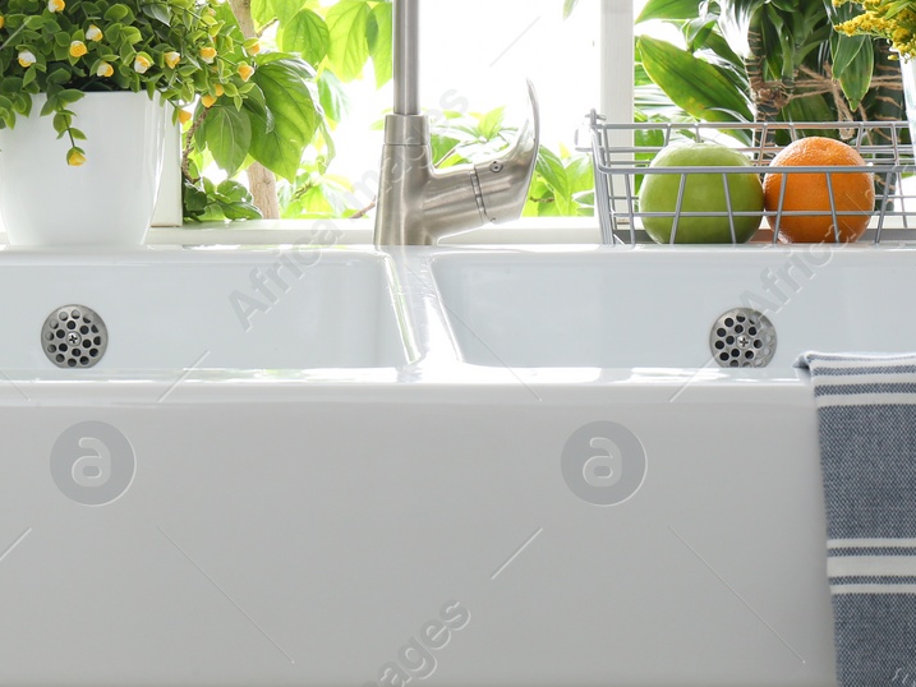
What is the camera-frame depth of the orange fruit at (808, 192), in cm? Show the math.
Edge pixels: (762, 190), (874, 190)
Real size parallel to the image plane ≈ 9.6 cm
Apparent size = 874 - 762 = 112 px
Focal length ≈ 1500 px
Depth = focal length × real size / apparent size = 1500 × 9.6 / 112 = 128.6 cm
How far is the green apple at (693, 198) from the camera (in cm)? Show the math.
Edge pixels: (638, 193), (762, 193)
Real size parallel to the image plane ≈ 10.7 cm
Apparent size = 762 - 638 = 124 px
Depth = focal length × real size / apparent size = 1500 × 10.7 / 124 = 129.4 cm
